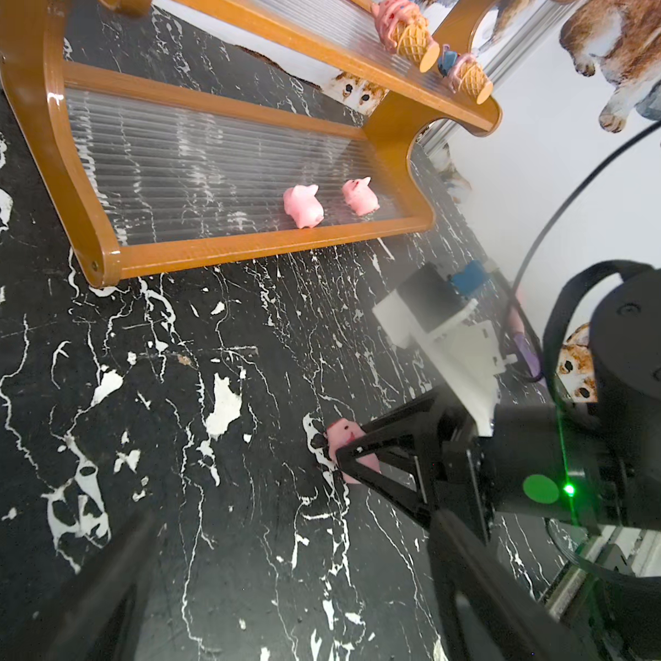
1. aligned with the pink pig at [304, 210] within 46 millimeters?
yes
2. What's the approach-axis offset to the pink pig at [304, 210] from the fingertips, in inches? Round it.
12 inches
